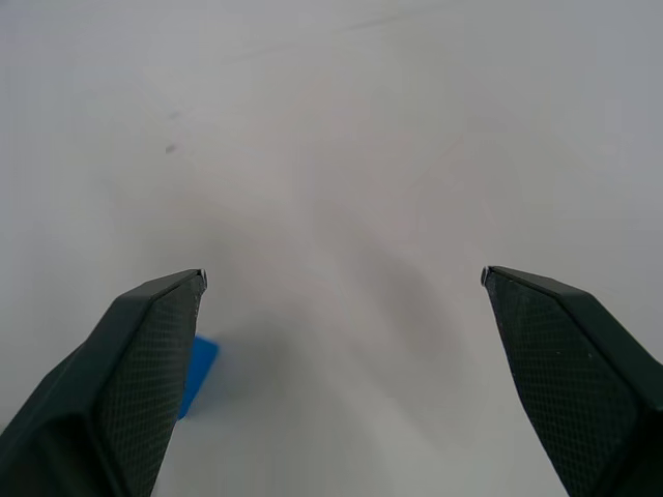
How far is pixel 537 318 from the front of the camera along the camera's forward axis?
0.078 meters

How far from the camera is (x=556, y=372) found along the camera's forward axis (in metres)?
0.071

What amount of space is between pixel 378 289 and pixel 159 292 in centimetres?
11.7

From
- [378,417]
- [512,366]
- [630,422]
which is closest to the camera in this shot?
[630,422]

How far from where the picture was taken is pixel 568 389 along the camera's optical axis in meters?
0.068

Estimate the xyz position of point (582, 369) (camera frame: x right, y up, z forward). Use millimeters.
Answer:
(41, -19, 65)

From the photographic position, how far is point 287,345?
6.97 inches

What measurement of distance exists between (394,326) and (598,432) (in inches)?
4.33

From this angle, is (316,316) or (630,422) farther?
(316,316)

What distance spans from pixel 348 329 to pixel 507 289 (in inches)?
3.66

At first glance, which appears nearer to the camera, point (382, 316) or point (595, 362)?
point (595, 362)

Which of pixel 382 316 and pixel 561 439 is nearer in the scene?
pixel 561 439

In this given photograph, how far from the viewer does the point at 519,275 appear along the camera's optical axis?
3.55 inches

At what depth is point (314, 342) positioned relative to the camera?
0.176 meters

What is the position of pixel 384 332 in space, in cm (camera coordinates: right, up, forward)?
(2.5, -3.5, 17.2)

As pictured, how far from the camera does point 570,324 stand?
0.223 ft

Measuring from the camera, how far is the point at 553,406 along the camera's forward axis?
72 millimetres

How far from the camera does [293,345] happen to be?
177 millimetres

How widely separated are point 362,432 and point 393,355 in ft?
0.105

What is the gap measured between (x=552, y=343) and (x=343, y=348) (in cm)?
10.9

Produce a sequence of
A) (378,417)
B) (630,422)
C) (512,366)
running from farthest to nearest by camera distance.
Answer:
1. (378,417)
2. (512,366)
3. (630,422)

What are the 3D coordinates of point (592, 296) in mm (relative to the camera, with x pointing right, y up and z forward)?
(48, -9, 73)

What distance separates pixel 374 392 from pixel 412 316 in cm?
3.5
